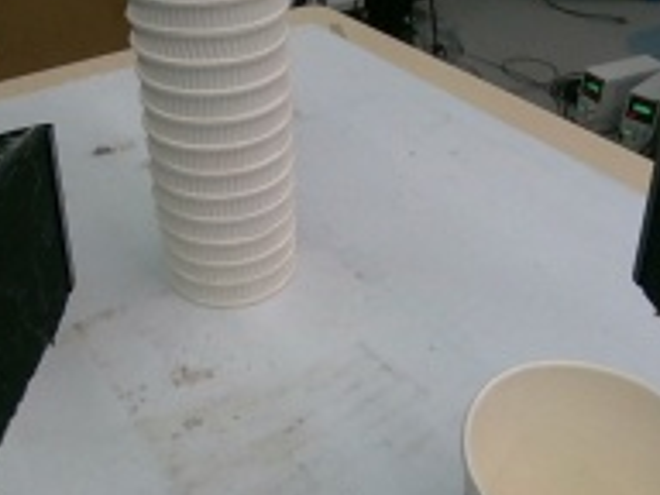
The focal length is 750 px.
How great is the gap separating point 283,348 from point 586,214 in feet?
0.755

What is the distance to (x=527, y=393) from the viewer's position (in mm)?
262

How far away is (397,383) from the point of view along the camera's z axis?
1.234 feet

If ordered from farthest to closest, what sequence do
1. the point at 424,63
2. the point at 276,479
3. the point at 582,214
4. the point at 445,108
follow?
1. the point at 424,63
2. the point at 445,108
3. the point at 582,214
4. the point at 276,479

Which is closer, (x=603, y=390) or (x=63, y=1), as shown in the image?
(x=603, y=390)

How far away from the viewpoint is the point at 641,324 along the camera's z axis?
0.411 m

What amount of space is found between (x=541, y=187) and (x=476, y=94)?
0.173 metres

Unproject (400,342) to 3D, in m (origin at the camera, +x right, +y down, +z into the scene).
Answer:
(0.036, 0.049, 0.400)

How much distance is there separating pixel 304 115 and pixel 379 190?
129 millimetres

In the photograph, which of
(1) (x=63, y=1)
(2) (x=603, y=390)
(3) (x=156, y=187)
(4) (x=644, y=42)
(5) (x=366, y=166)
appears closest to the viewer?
(2) (x=603, y=390)

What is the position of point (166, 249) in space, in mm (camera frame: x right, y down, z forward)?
(-92, 1, 418)

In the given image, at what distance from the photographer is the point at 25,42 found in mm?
1918

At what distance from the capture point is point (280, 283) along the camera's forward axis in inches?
16.89

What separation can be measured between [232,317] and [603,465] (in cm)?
21.1

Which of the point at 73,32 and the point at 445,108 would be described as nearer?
the point at 445,108

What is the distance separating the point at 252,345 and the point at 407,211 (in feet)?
0.512

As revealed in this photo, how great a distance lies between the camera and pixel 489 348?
0.396 metres

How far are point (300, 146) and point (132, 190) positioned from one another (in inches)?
5.22

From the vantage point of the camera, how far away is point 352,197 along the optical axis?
0.511 m

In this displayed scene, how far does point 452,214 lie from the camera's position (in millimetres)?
496

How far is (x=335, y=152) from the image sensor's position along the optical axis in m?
0.560

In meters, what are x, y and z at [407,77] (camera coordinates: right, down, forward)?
(0.069, -0.154, 0.669)
